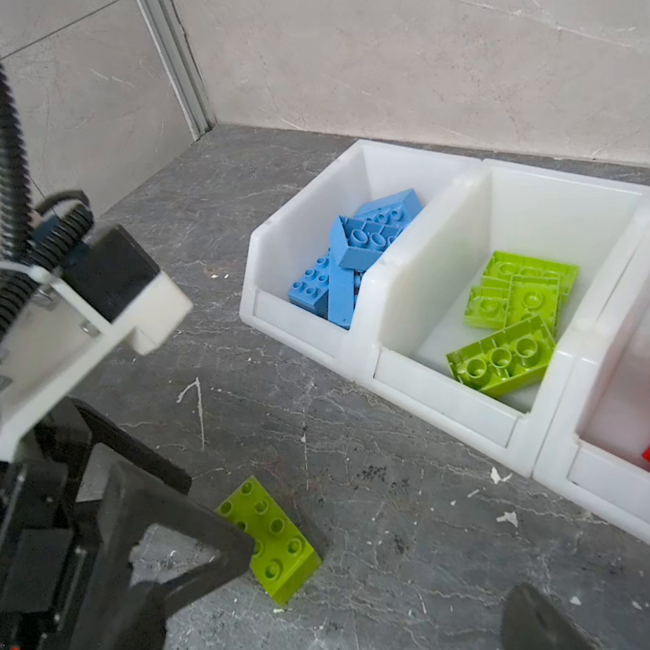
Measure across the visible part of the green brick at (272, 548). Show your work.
Real size ≈ 6.4 cm
Opposite edges: (230, 494), (301, 585)
Size in pixels = √((301 - 230)² + (585 - 494)²) = 115 px
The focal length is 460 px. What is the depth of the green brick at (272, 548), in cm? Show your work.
Distance from the camera = focal length · real size / size in pixels = 460 · 6.4 / 115 = 25.6 cm
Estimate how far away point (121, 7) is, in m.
0.65
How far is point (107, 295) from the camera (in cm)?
16.7
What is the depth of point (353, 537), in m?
0.27
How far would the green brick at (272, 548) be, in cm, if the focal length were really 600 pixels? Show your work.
Distance from the camera = focal length · real size / size in pixels = 600 · 6.4 / 115 = 33.4 cm
